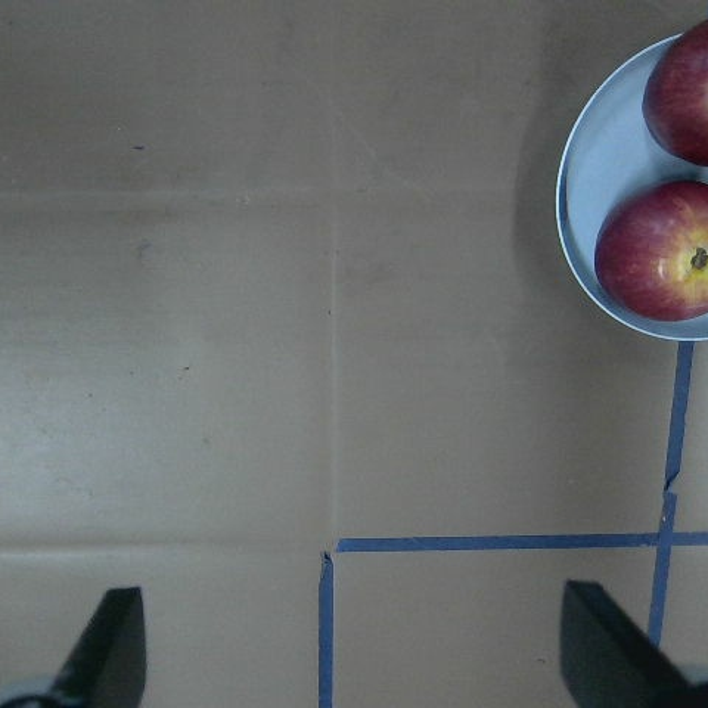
Operator: What's the planar correction from the current tool axis to the plate seen at (611, 161), in mm? A rough figure will do.
Robot: right by 179; up by 152
Operator: What's the planar correction from the current tool axis to the apple seen at (673, 257), in mm? A rough figure will do.
Robot: right by 188; up by 91
Operator: Would the plate seen at (611, 161) remain out ahead of the end effector after it moves 500 mm forward? Answer yes or no.
Robot: No
Operator: How far does the camera sit from the apple seen at (673, 257), in mm? A rough figure will do.
Robot: 364
